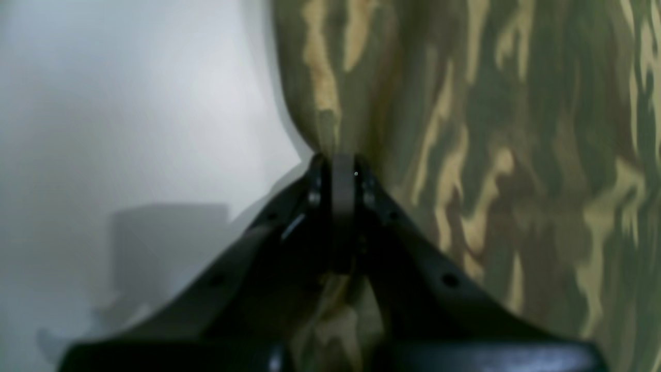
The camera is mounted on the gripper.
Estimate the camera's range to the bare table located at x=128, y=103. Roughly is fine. 4 inches
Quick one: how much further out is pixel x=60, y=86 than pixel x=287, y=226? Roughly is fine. 1 inch
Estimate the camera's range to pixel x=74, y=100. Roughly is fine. 4 inches
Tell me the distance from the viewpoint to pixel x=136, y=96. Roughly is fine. 4 inches
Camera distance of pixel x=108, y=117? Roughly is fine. 4 inches
